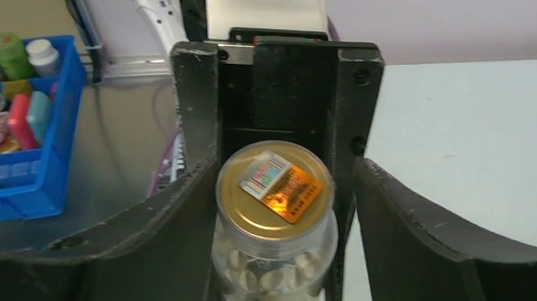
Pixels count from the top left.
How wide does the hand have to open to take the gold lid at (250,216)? Something like 1.6 inches.
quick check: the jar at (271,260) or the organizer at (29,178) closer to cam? The jar.
